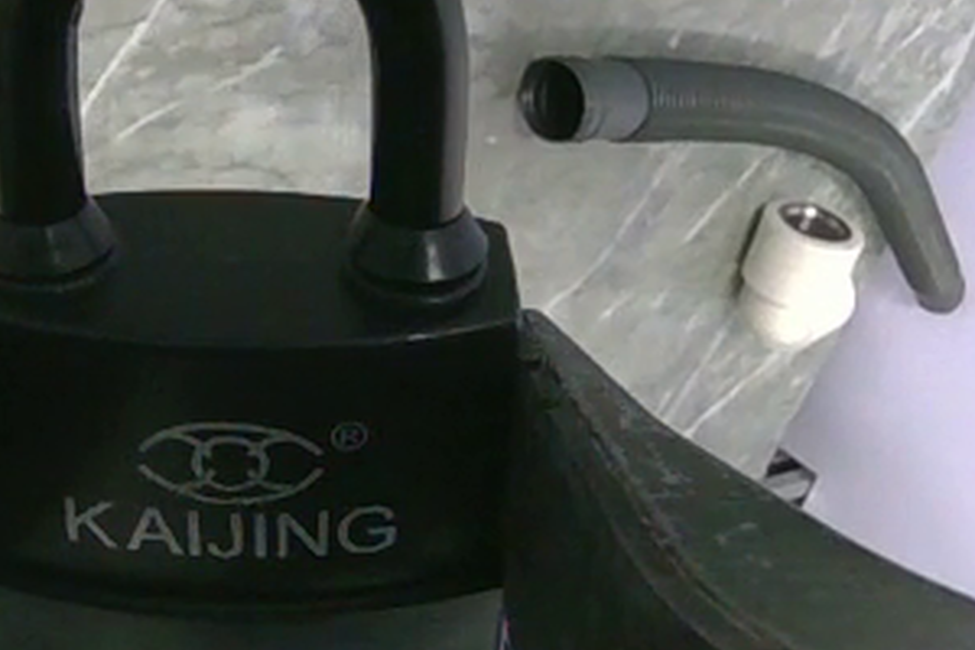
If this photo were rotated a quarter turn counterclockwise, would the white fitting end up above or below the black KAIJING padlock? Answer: above
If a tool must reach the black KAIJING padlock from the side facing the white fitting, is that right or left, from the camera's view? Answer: right
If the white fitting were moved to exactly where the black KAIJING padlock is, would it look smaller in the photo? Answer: no
